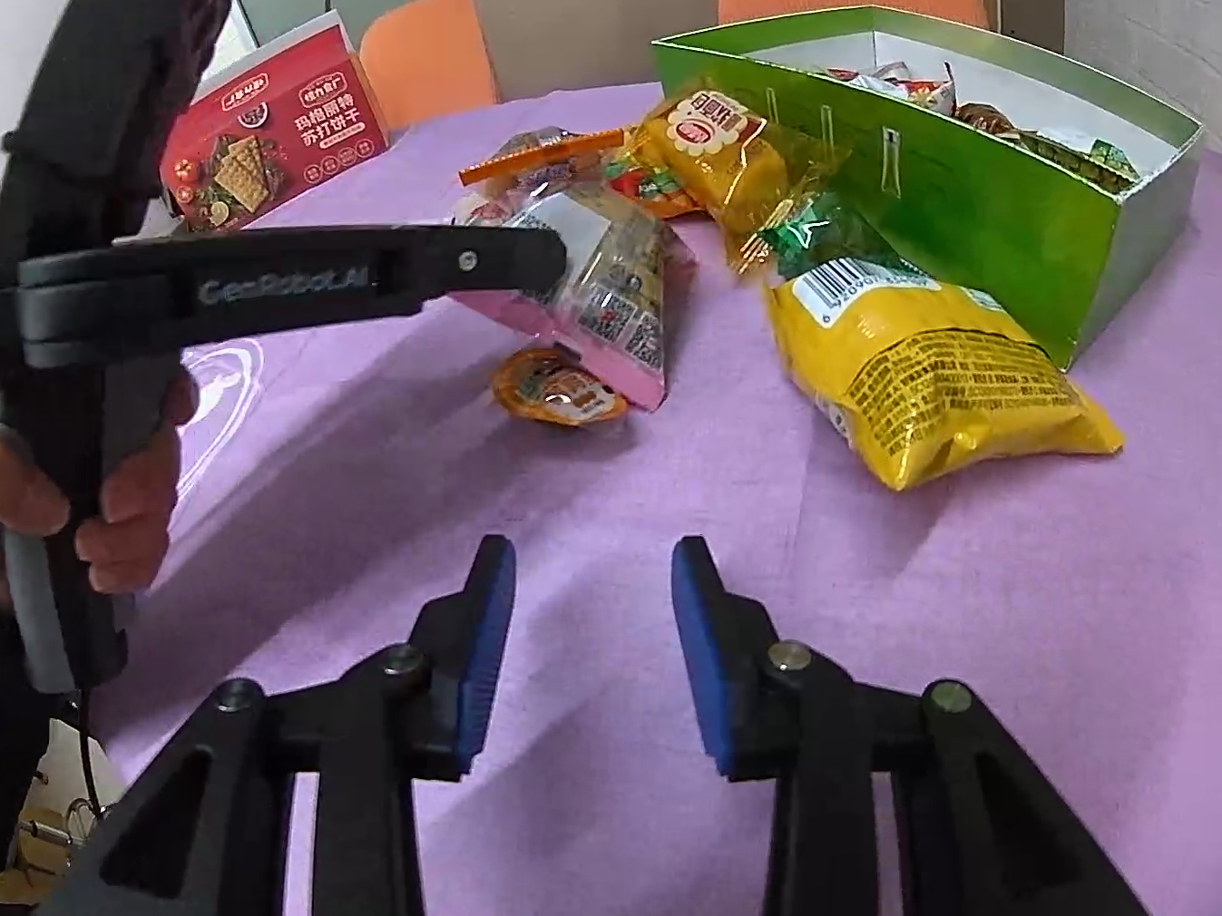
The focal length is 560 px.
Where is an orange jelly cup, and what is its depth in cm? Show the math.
Pixel: (559, 387)
Opposite edges: (540, 420), (579, 367)
Apparent span = sqrt((579 - 540)^2 + (420 - 367)^2) = 66 px
Physical span: about 2.1 cm
Distance from the camera = focal length * physical span / apparent span = 560 * 2.1 / 66 = 17.8 cm
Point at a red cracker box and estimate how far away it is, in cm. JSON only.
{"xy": [280, 131], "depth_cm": 43.8}
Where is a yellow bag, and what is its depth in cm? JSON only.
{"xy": [933, 367], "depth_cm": 10.8}
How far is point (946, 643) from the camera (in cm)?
10.6
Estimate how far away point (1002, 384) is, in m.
0.109
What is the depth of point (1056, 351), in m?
0.143
